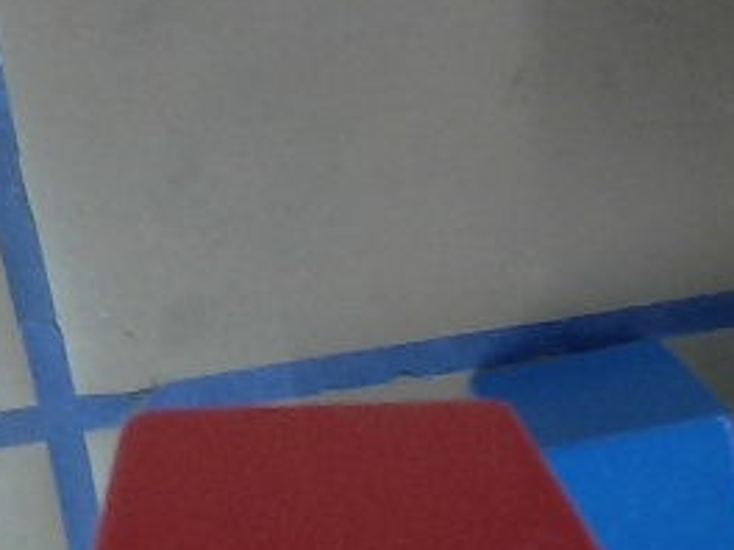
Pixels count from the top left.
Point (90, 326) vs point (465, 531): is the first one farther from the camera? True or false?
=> True
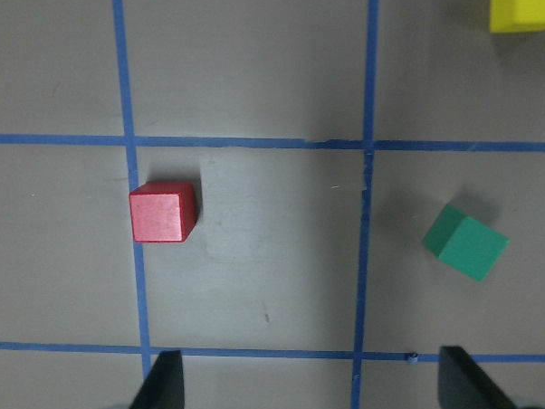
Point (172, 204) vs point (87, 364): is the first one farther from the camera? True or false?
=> False
